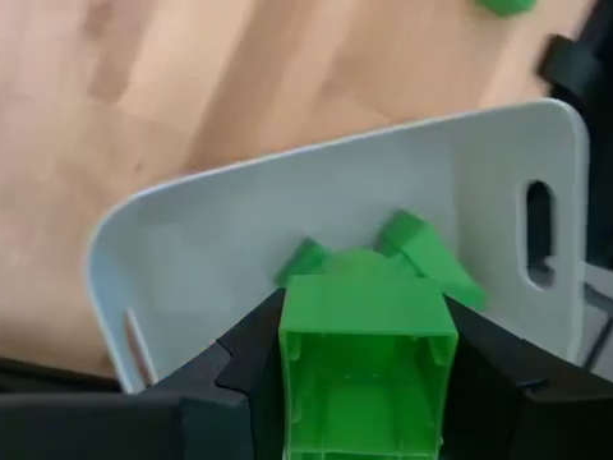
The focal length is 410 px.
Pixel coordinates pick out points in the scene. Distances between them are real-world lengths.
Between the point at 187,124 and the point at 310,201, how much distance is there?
2.94 inches

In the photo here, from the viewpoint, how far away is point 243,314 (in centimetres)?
22.7

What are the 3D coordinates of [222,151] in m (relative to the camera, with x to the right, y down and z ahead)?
(-0.041, -0.038, 0.204)

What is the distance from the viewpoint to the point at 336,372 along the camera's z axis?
7.9cm

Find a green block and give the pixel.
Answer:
(365, 335)

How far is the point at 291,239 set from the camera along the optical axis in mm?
228

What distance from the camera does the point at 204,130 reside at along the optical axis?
19.9cm

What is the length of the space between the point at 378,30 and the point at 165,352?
20.2 centimetres

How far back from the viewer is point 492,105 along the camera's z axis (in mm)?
257

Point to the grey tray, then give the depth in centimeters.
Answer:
[224,230], 21.4 centimeters

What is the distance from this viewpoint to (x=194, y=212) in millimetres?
207

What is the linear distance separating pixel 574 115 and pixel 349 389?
157 mm

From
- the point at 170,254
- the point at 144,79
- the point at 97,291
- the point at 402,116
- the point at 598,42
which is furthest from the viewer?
the point at 598,42

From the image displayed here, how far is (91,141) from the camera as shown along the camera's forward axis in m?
0.182

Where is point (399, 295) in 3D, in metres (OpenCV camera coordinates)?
(0.018, 0.013, 0.080)

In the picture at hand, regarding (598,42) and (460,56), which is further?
(598,42)

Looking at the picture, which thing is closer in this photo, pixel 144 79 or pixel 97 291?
pixel 97 291

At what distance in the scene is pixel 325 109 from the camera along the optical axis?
0.714ft

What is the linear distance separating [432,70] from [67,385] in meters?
0.250
